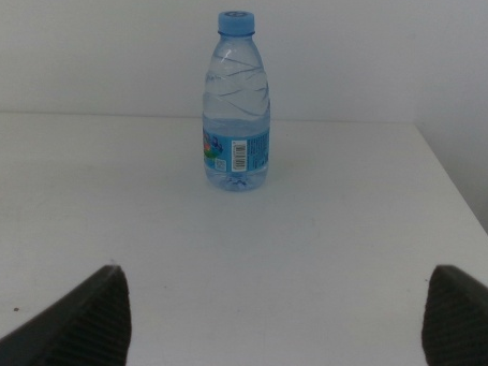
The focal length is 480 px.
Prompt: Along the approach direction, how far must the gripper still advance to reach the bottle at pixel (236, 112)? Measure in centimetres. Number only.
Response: 33.5

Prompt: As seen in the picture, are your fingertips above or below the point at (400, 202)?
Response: below

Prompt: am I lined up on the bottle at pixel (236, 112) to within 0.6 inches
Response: no

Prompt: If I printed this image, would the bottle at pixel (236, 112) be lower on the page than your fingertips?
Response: no

